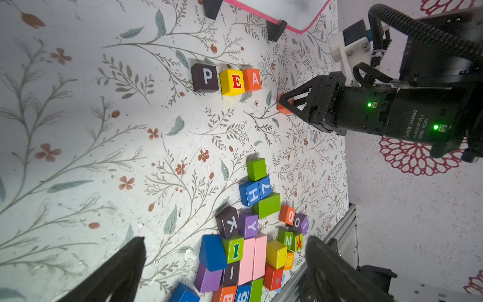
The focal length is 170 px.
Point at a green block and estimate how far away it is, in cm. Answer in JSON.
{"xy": [255, 165], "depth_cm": 27.3}
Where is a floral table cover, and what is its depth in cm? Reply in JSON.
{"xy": [124, 152], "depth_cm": 17.3}
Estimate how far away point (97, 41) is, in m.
0.160
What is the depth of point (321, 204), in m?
0.451
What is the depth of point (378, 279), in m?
0.357
